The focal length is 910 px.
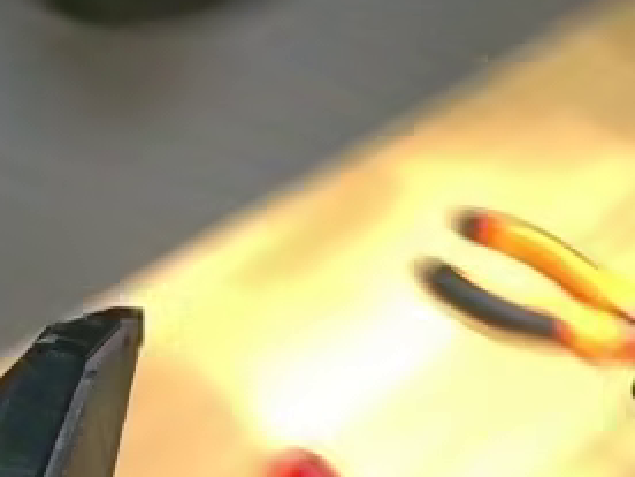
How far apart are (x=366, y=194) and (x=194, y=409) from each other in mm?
141

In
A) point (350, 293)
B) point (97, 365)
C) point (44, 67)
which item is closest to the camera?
point (97, 365)

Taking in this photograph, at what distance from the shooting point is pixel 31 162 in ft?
1.007

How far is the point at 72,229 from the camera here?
335 millimetres

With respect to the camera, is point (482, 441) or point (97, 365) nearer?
point (97, 365)

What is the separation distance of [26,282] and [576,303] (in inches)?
8.88

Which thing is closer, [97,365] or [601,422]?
[97,365]

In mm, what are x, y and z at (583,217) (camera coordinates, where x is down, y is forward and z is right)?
(-9, 423, 123)

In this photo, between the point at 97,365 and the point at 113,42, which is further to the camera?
the point at 113,42

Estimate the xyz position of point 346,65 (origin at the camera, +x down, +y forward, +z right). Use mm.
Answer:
(-74, 400, 11)

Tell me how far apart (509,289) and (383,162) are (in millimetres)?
98

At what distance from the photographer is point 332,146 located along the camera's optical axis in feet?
1.387

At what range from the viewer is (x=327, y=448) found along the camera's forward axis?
345mm

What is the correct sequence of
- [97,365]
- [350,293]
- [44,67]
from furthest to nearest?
1. [350,293]
2. [44,67]
3. [97,365]

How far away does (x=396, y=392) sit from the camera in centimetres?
36.1

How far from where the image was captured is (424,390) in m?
0.361

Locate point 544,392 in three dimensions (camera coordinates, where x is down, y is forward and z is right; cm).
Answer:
(6.2, 35.6, 9.0)

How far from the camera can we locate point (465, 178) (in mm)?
447

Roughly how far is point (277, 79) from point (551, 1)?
0.197 meters

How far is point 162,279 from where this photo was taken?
386mm

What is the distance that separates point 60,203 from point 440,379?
0.162 m

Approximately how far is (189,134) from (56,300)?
82 millimetres

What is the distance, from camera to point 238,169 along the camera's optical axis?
1.264 feet
